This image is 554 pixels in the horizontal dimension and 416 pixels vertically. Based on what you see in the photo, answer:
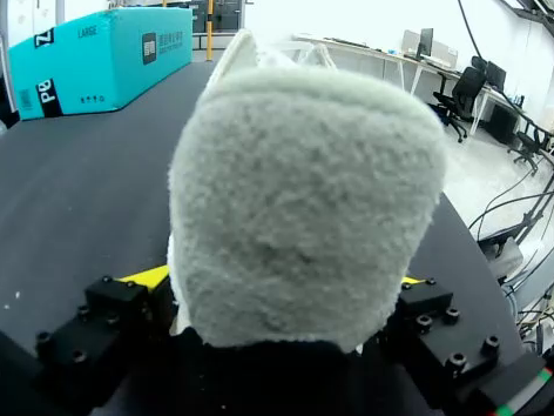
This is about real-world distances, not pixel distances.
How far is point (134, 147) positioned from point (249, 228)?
23.1 centimetres

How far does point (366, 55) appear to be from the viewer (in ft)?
8.628

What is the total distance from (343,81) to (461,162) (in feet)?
9.169

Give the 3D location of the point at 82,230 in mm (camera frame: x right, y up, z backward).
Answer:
(-137, -21, -136)

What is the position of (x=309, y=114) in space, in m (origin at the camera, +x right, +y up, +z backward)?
(0.006, 0.017, -0.043)

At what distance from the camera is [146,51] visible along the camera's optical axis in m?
0.319

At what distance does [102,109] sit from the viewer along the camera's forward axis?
283 millimetres

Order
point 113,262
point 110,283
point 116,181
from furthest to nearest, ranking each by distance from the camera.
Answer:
point 116,181 > point 113,262 > point 110,283

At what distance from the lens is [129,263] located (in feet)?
0.416

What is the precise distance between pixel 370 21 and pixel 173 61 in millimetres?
3063

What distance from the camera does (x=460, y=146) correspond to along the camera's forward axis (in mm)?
2340

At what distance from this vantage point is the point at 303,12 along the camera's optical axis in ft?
7.351

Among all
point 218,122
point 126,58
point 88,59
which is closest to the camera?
point 218,122

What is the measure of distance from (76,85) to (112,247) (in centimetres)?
30.9

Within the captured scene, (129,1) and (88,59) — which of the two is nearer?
(88,59)

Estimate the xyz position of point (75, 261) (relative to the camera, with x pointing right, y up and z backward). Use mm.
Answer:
(-128, -39, -118)

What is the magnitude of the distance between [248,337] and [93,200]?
175 mm

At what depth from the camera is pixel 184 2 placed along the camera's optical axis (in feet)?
5.914

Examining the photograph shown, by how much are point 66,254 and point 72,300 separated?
0.038 meters

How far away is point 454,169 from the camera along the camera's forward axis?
1892 mm

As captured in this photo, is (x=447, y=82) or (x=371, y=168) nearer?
(x=371, y=168)

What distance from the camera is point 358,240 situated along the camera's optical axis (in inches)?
1.96

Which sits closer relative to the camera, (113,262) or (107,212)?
(113,262)
